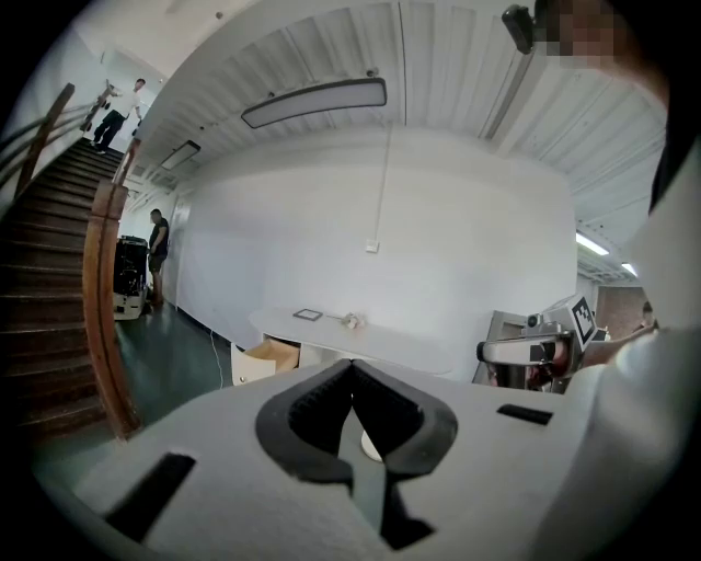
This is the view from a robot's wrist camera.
What is the true 3D distance from the spot at pixel (213, 176) to the spot at pixel (483, 319)? Roughly is fine.
Close to 3.8 metres.
What is the true 3D distance from the spot at pixel (200, 220) to the spot at pixel (277, 296)? Roughly is fine.
Close to 1.9 metres.
What is the true 3D distance from the spot at pixel (245, 198) to the spot at pixel (241, 253)? Roughly is fine.
Close to 0.7 metres.
How far is the spot at pixel (245, 198) from me, looking through this camera? Roughly is fine.
Maybe 1.6 metres.
